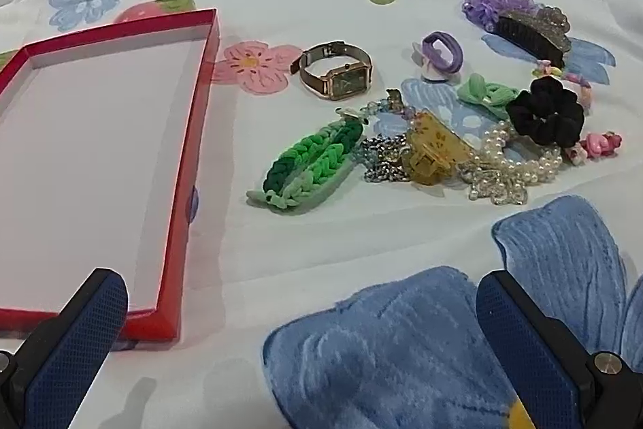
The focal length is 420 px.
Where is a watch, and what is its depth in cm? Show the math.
Location: (337, 71)
Edge pixels: (300, 80), (372, 62)
Size in pixels = sqrt((372 - 300)^2 + (80 - 62)^2) = 74 px
Physical size: about 5.6 cm
Depth = focal length * physical size / size in pixels = 420 * 5.6 / 74 = 31.8 cm
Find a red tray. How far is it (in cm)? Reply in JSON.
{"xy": [46, 289], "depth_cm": 18.6}
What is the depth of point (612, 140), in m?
0.26
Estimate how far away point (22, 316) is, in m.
0.15
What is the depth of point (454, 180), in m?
0.25
